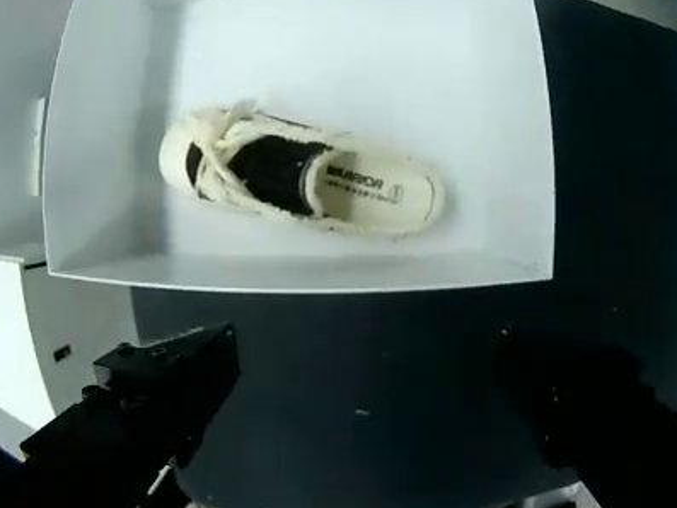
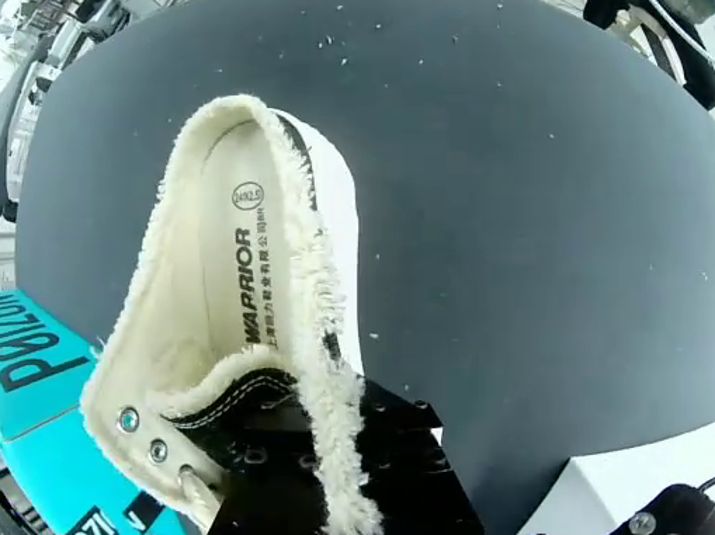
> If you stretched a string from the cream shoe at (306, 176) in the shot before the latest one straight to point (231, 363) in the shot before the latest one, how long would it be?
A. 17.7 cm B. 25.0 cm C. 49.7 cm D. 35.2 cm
A
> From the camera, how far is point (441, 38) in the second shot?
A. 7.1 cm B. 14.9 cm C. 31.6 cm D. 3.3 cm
B
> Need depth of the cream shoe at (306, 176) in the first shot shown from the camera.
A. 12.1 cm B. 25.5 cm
B
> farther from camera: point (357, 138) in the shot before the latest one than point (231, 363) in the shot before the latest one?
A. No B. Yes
B
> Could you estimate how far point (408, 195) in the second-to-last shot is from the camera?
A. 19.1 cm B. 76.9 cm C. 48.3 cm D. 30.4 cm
D
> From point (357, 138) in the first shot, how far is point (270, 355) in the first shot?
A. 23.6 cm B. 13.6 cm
A
